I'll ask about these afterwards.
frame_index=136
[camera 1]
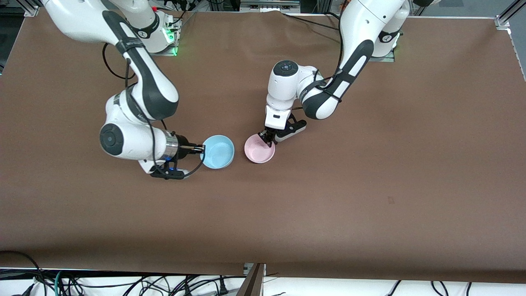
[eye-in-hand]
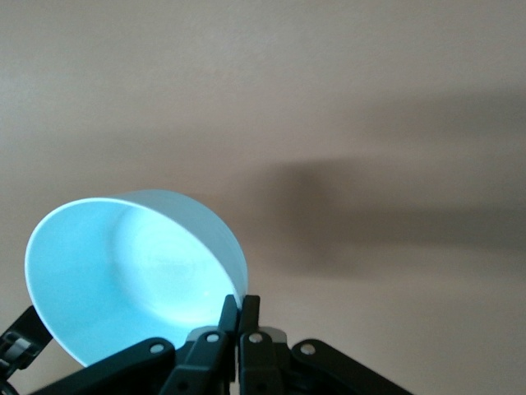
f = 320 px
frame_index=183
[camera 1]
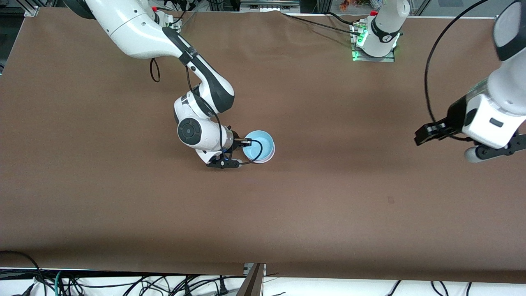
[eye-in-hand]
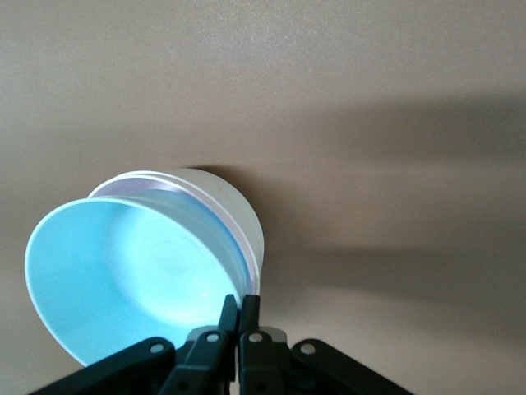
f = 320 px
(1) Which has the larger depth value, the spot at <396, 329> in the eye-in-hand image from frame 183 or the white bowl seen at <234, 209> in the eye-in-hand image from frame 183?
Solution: spot at <396, 329> in the eye-in-hand image from frame 183
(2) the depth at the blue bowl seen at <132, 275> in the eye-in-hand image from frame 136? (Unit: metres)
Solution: 0.198
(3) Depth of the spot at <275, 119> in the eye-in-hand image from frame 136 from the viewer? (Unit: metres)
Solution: 0.282
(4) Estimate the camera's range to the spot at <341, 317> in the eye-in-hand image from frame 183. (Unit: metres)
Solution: 0.222
